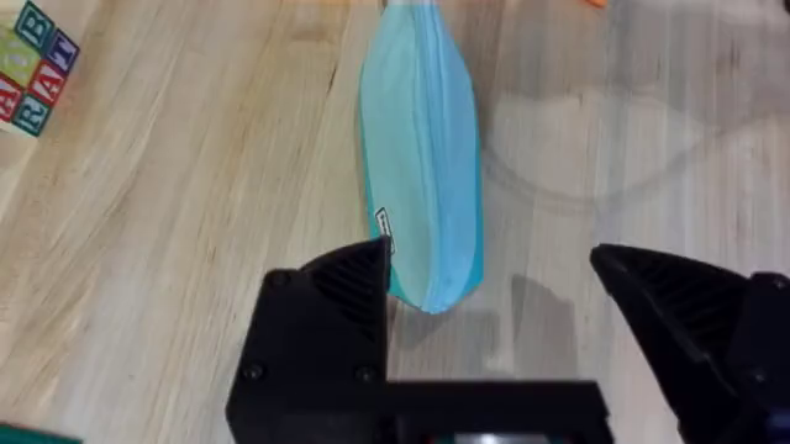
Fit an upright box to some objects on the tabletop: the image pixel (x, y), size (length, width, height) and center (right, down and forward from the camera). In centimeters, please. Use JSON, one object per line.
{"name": "light blue pencil case", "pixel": [420, 137], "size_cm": [19.7, 7.6, 9.3], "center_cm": [1.7, -4.0, 31.7]}
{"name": "green object", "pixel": [31, 115], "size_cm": [2.7, 0.8, 2.2], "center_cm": [-29.2, -8.6, 36.1]}

